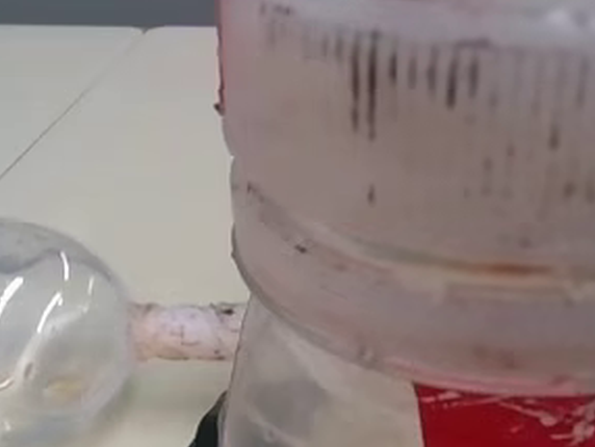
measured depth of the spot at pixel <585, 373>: 56 millimeters
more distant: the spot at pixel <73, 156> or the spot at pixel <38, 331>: the spot at pixel <73, 156>
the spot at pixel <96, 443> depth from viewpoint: 261 millimeters
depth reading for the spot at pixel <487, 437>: 56 millimeters
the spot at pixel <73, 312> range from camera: 259 millimeters
